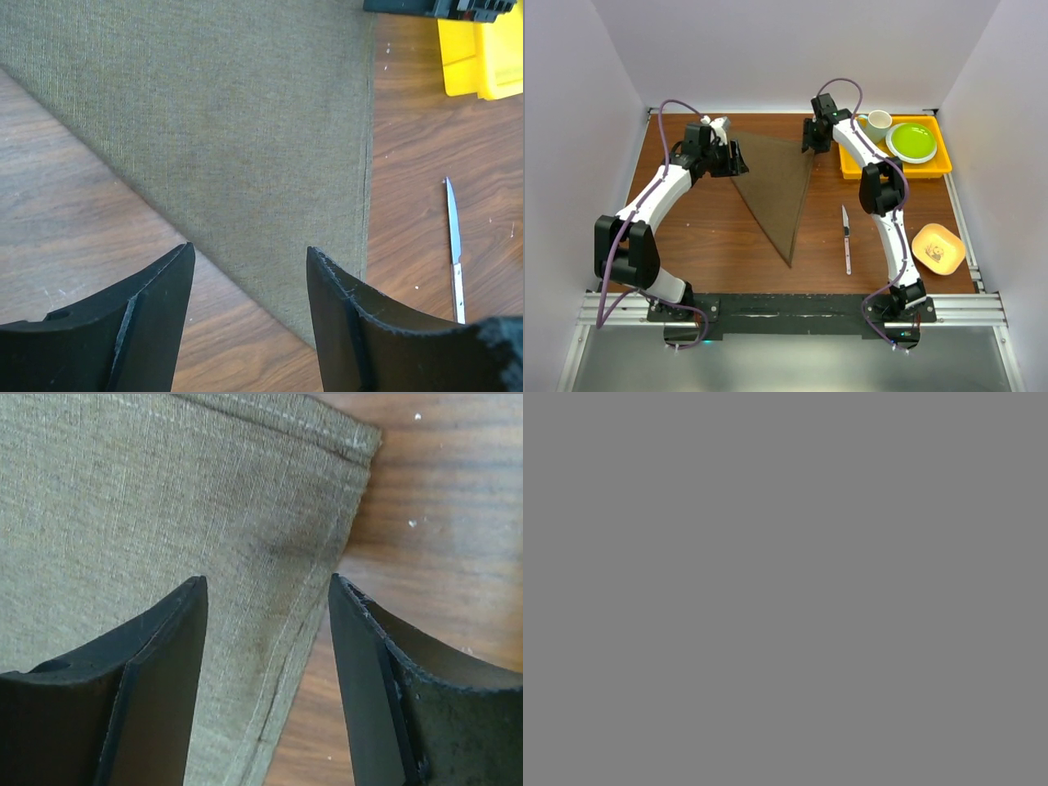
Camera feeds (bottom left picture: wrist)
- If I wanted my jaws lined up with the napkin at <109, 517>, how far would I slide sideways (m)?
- It comes to 0.070m to the left.
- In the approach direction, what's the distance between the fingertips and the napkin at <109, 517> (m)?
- 0.045m along the approach axis.
